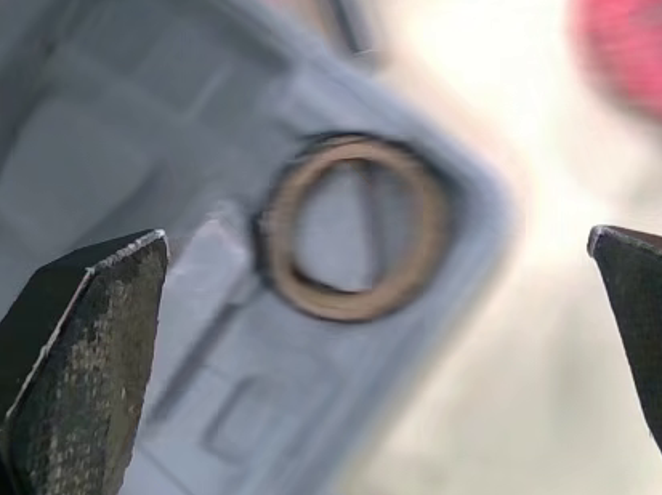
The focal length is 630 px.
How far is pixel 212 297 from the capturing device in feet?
0.45

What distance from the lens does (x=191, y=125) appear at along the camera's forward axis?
12.8 cm

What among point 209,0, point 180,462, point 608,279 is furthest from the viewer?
point 180,462

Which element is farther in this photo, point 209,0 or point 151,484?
point 151,484

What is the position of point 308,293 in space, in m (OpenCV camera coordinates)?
(-0.005, 0.010, 0.138)

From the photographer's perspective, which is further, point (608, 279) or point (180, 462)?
point (180, 462)

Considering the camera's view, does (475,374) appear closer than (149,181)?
No

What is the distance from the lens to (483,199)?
13.3 cm

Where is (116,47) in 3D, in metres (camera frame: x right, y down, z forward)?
(-0.043, -0.040, 0.123)

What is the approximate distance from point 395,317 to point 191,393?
48 millimetres

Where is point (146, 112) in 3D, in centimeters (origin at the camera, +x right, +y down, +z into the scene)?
(-3.8, -2.8, 12.7)

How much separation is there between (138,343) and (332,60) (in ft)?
0.23

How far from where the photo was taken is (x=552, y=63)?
143mm

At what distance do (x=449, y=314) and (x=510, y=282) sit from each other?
0.02 meters

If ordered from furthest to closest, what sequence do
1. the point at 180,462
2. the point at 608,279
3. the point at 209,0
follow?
1. the point at 180,462
2. the point at 209,0
3. the point at 608,279

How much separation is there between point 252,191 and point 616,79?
88mm

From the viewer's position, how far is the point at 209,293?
137 mm

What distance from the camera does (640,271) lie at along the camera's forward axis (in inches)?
3.48

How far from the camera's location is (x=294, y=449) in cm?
14.7

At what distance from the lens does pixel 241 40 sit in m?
0.12

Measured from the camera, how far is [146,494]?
0.14 m

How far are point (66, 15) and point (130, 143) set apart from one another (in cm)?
2.8
